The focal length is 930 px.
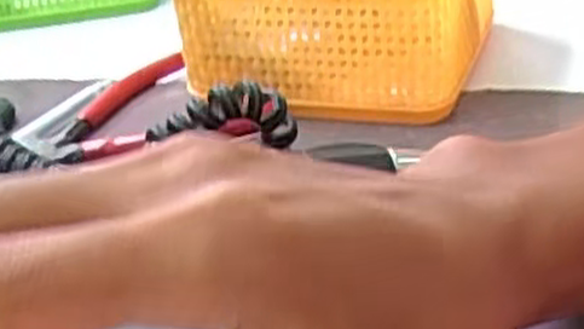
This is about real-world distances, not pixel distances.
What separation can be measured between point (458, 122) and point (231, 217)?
0.248m

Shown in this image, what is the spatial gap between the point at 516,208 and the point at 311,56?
18.8 cm

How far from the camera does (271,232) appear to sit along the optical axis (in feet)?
0.568

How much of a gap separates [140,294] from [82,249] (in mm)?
12

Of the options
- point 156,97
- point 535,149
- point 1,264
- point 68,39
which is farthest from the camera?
point 68,39

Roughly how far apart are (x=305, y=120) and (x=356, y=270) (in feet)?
0.767

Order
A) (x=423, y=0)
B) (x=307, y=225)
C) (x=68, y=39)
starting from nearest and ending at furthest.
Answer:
1. (x=307, y=225)
2. (x=423, y=0)
3. (x=68, y=39)

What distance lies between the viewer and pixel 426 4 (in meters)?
0.368

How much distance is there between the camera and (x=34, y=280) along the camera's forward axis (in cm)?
15.3

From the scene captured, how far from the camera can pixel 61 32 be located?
55.6cm

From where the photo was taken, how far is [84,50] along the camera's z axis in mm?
571

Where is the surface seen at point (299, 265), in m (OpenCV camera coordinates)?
(0.001, 0.019, 0.175)

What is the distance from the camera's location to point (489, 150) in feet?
0.835

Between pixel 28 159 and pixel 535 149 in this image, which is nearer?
pixel 535 149

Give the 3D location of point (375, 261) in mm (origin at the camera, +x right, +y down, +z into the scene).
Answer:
(17, 20, 187)

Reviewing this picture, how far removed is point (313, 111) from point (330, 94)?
0.011 metres

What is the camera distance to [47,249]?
15.7 cm

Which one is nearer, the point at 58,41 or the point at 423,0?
the point at 423,0

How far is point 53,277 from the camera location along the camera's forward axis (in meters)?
0.155

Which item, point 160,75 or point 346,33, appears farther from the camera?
point 160,75

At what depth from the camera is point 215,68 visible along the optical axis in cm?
42.0

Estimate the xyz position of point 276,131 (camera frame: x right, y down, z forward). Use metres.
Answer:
(-0.006, -0.013, 0.356)

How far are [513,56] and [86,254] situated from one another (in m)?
0.330
